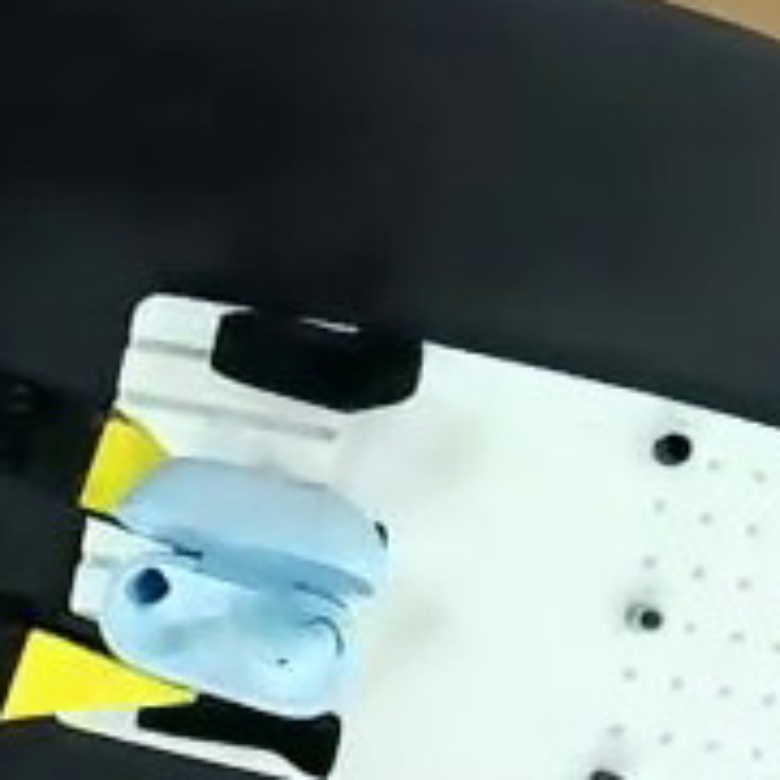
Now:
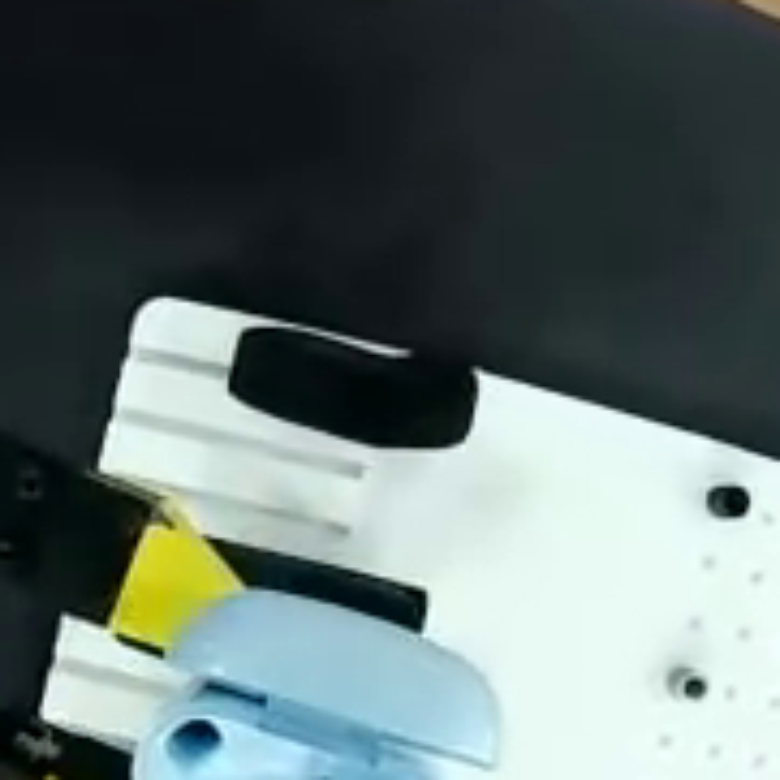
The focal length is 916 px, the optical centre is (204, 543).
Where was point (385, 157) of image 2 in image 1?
[349, 165]
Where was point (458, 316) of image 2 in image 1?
[421, 298]
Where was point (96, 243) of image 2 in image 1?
[98, 245]
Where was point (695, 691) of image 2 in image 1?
[653, 624]
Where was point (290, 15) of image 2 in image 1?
[264, 47]
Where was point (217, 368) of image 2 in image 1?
[203, 351]
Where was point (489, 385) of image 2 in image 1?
[435, 352]
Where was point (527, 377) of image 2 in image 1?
[475, 347]
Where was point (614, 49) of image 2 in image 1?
[554, 57]
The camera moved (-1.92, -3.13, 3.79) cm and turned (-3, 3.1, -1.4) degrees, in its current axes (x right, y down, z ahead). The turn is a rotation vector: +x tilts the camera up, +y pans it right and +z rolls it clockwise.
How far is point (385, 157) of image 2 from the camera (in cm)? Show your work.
Match in image 1: (349, 165)
Lens distortion: too large to triangulate
Depth ≈ 28.2 cm
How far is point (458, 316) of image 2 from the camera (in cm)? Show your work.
Match in image 1: (421, 298)
Lens distortion: too large to triangulate
Depth ≈ 28.0 cm
